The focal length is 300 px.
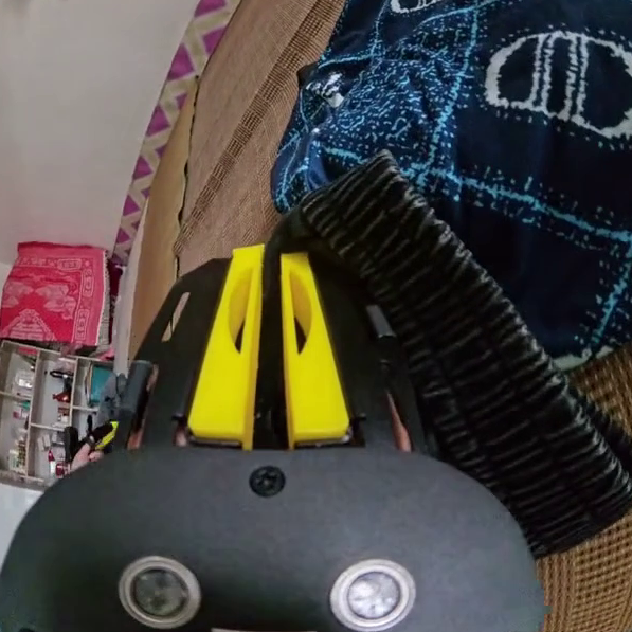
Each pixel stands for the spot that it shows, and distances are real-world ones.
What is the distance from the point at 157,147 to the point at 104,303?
1857mm

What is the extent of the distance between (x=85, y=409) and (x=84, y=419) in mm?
169

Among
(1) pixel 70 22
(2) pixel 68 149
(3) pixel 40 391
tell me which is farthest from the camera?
(3) pixel 40 391

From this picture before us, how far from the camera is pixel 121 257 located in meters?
3.126

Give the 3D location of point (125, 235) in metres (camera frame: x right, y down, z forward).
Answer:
(-2.111, -0.831, 2.839)

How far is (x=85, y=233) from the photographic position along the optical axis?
8.840 feet

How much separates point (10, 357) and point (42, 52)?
3.296 metres

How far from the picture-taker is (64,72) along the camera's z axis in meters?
1.222

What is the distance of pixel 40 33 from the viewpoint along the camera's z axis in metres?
0.873

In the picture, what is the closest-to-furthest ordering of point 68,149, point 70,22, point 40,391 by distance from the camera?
1. point 70,22
2. point 68,149
3. point 40,391

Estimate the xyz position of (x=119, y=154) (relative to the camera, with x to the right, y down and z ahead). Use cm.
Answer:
(-171.3, -136.3, 200.9)

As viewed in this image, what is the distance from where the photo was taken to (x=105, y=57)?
1.267 m

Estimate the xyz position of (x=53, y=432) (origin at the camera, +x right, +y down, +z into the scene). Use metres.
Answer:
(-2.883, 1.513, 2.535)

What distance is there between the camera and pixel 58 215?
2.370 m

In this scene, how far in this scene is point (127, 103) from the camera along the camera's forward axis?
164.1cm

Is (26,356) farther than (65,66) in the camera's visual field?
Yes

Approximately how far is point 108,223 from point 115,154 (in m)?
0.951

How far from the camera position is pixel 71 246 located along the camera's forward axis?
9.107ft

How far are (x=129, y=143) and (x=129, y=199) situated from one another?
0.635 m

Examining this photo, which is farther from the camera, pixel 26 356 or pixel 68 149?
pixel 26 356

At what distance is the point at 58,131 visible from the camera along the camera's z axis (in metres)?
1.621

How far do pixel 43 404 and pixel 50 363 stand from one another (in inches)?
19.81
